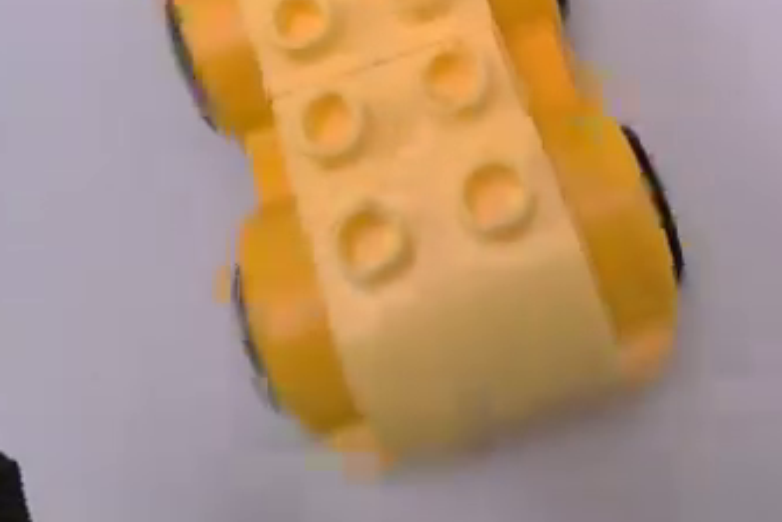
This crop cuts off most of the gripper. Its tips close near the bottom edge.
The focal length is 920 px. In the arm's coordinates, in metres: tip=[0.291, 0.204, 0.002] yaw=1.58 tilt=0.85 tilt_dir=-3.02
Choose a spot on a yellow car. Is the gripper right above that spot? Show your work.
Yellow car: pixel (461, 248)
Going straight down, the gripper lands at: (504, 511)
Error right in the image: about -0.001 m
Error up in the image: about 0.028 m
Image right, in the arm's axes = (cos(yaw), sin(yaw)) = (cos(1.58), sin(1.58)) = (-0.009, 1.000)
Image up, in the arm's axes = (-sin(yaw), cos(yaw)) = (-1.000, -0.009)
Move = error right * image right + error up * image up = -0.001 * (-0.009, 1.000) + 0.028 * (-1.000, -0.009) = (-0.028, -0.001) m
Goal = tip + move = (0.291, 0.204) + (-0.028, -0.001) = (0.263, 0.203) m
Length of the move = sqrt((-0.028)^2 + (-0.001)^2) = 0.028 m
Lined up (within 0.02 m)? 0.028 >= 0.02, so no
